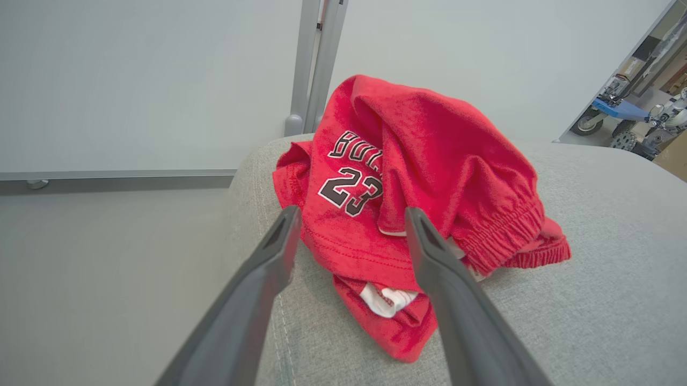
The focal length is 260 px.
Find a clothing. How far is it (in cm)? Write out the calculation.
Pixel: (429, 160)
Edge pixels: (317, 262), (505, 137)
Size in pixels = √((505 - 317)² + (262 - 137)²) = 226 px
True size ≈ 12.5 cm
Depth = focal length · true size / size in pixels = 260 · 12.5 / 226 = 14.4 cm
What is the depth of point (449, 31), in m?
0.567
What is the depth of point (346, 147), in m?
0.176
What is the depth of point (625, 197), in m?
0.389
